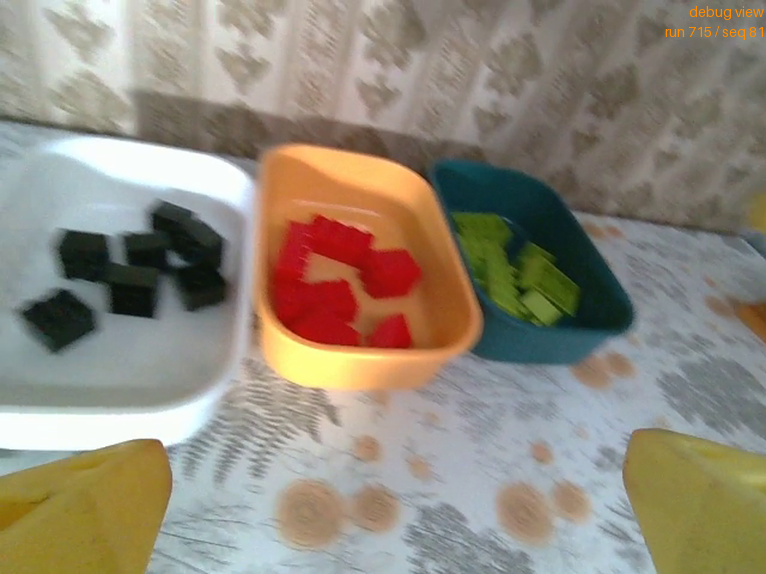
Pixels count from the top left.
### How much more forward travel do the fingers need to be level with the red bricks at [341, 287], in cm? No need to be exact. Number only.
27

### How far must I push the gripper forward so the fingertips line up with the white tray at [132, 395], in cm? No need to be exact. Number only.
17

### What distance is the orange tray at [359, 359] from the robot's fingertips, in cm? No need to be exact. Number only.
20

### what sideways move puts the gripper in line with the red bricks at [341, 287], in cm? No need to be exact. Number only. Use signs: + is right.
-4

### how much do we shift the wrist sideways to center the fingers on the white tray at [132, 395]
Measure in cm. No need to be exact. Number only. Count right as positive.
-16

